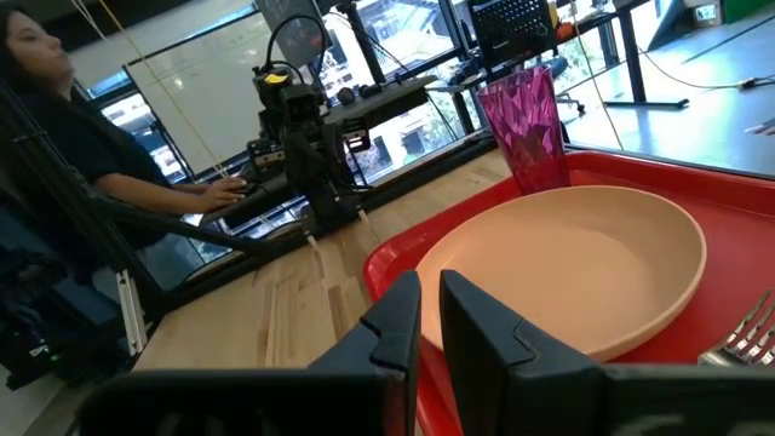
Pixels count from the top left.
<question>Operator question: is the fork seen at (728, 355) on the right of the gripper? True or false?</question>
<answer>True</answer>
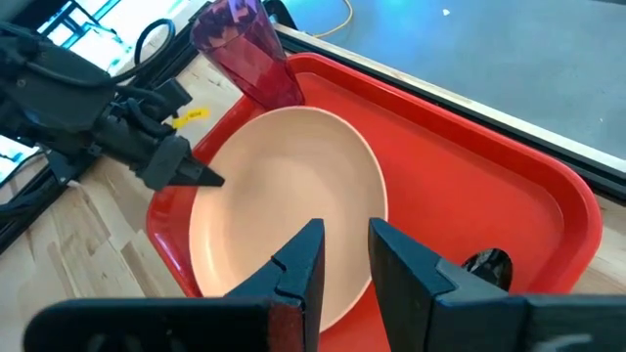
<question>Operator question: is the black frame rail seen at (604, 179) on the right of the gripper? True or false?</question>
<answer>True</answer>
